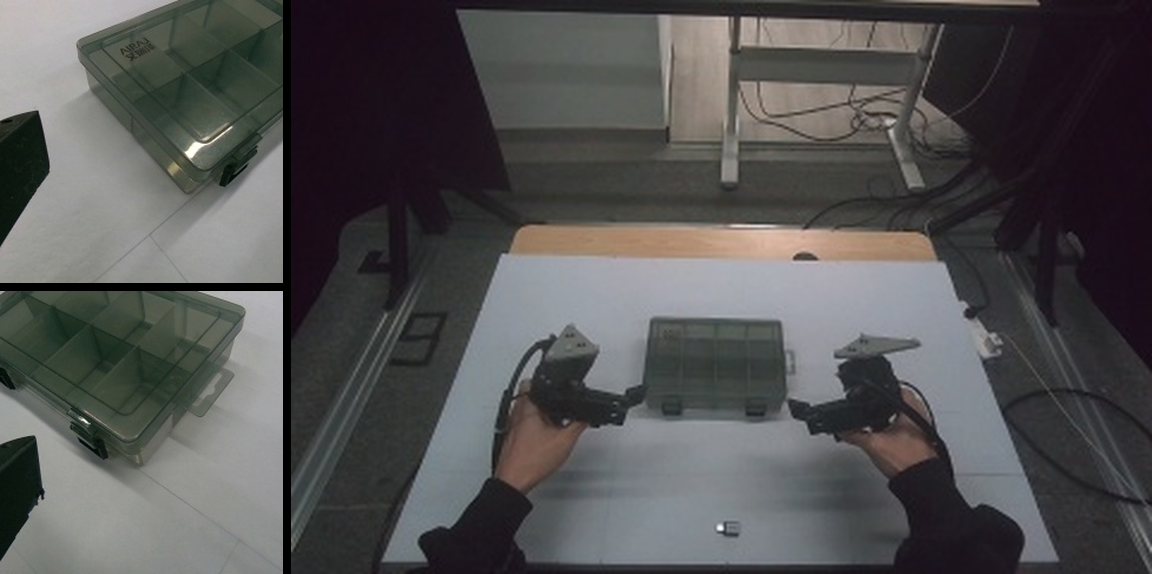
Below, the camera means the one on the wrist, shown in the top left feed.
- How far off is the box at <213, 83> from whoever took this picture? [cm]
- 22.7 cm
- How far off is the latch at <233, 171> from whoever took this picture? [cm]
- 16.1 cm
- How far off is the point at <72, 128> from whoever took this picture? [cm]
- 20.4 cm
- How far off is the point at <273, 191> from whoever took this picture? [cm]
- 18.2 cm
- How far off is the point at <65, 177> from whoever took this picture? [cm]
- 18.2 cm
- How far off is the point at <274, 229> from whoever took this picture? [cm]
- 16.7 cm
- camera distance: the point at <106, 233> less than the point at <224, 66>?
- yes
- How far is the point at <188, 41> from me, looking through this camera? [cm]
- 23.2 cm
